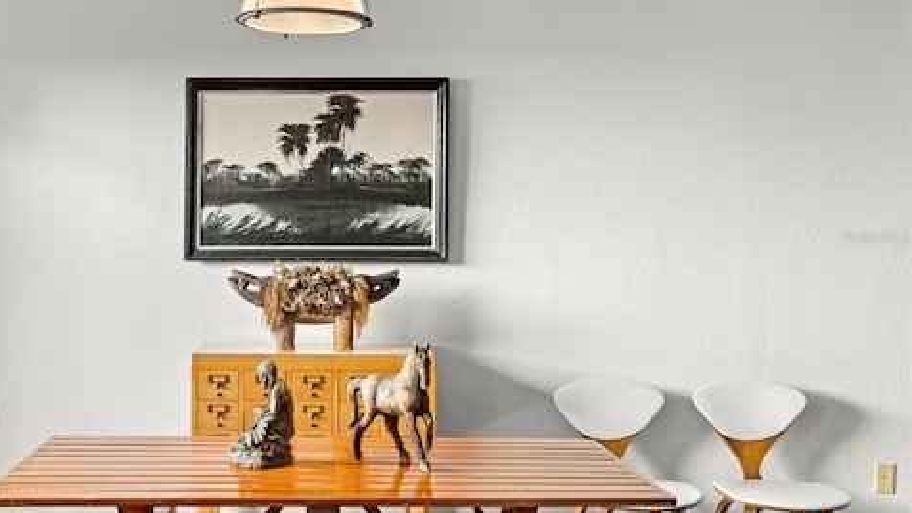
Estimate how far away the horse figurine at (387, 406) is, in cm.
305.6
